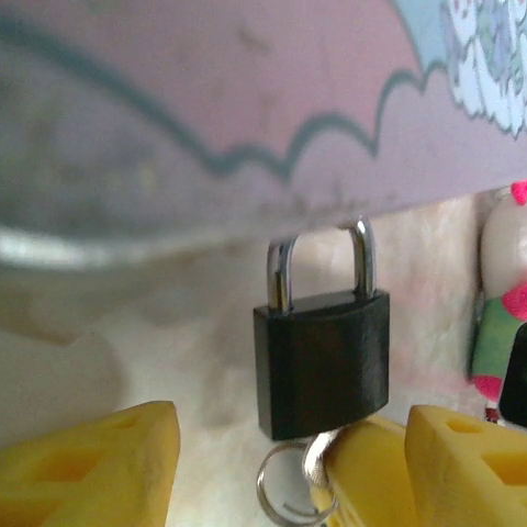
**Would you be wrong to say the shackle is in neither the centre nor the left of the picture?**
no

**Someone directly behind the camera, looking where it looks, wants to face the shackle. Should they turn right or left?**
right

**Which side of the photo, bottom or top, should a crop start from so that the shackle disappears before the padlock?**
top

